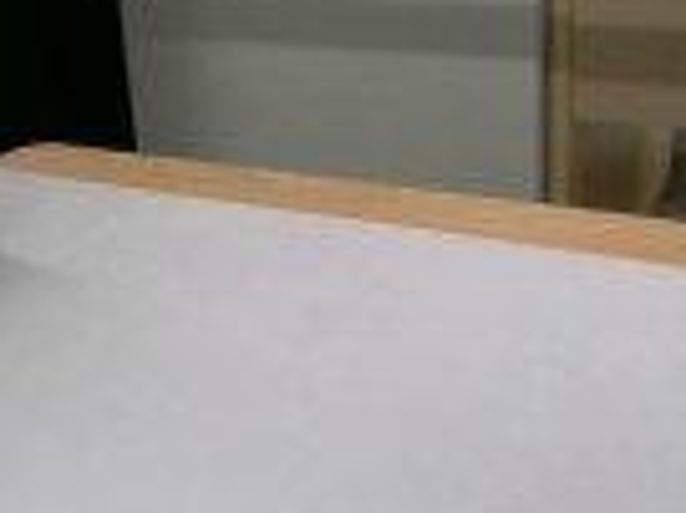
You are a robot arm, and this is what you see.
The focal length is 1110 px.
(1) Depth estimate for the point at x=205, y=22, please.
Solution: Roughly 180.1cm.
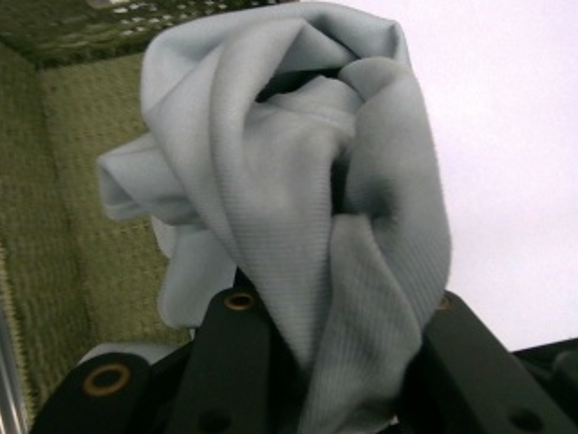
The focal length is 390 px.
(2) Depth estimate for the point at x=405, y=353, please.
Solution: Roughly 6.7cm.
